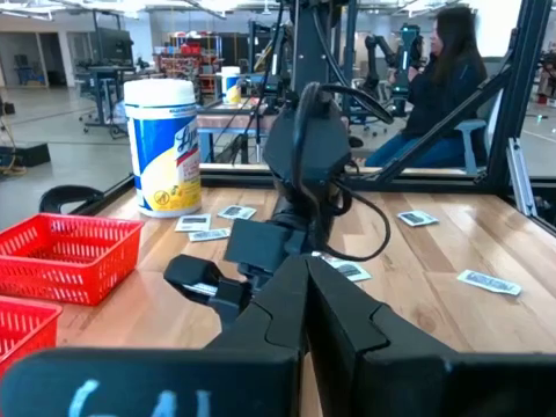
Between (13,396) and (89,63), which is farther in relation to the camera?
(89,63)

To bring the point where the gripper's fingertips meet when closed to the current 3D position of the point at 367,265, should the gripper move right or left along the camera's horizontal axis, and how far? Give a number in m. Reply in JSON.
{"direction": "right", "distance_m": 0.105}

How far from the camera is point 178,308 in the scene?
395mm

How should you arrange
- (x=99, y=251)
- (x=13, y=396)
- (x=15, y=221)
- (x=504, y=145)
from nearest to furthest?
(x=13, y=396) < (x=99, y=251) < (x=504, y=145) < (x=15, y=221)

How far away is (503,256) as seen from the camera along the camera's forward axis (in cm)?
50.2

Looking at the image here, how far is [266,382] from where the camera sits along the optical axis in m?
0.04

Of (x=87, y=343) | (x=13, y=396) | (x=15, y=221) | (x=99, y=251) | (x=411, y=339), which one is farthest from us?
(x=15, y=221)

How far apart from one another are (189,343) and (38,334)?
0.404ft

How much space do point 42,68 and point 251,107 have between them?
4165 mm

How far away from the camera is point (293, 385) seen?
1.43 inches

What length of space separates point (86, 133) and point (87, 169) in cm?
165.9

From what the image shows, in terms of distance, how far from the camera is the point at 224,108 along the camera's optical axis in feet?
6.05

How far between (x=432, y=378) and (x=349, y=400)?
31mm

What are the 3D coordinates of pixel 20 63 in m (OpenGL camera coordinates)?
(-3.181, 1.793, -4.582)

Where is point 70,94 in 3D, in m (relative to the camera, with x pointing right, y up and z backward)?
(-2.768, 1.518, -4.956)

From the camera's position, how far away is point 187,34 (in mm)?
4404

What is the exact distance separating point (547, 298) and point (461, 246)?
0.430ft

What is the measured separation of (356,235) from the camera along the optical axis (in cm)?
55.7

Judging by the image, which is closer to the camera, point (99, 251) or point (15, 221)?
point (99, 251)

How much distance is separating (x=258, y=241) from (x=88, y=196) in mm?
472

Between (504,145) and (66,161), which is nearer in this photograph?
(504,145)

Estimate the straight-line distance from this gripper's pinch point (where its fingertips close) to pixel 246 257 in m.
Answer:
0.19

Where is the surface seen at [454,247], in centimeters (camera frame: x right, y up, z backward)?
(24.8, -5.5, -52.6)

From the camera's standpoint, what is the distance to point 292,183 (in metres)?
0.28

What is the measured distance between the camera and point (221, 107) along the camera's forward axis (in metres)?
1.89

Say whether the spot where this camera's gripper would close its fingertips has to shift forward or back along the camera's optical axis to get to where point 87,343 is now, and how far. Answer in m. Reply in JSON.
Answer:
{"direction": "forward", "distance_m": 0.236}

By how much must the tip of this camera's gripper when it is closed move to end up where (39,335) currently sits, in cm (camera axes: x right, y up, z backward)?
(-19.0, -7.6, -17.1)
